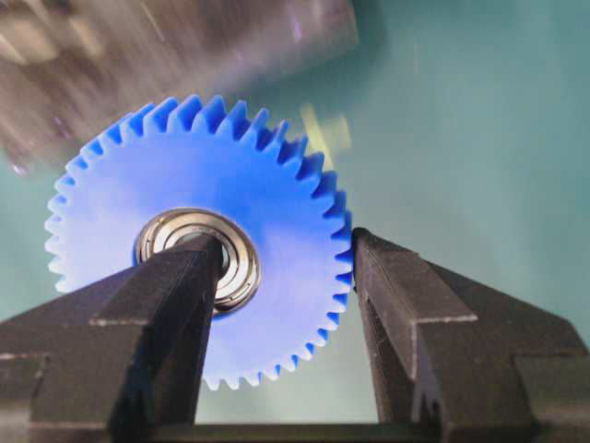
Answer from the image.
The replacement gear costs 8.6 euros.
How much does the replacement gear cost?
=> The replacement gear costs 8.6 euros.
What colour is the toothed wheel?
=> Bright blue.
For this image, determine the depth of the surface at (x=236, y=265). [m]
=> 0.157 metres
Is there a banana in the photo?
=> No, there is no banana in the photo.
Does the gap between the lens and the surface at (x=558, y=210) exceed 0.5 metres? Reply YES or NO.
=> NO
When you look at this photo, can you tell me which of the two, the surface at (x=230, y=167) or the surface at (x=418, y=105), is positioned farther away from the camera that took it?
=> the surface at (x=418, y=105)
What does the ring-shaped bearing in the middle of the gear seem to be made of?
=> It seems to be made of shiny metal.
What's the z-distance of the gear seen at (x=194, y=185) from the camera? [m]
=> 0.147 metres
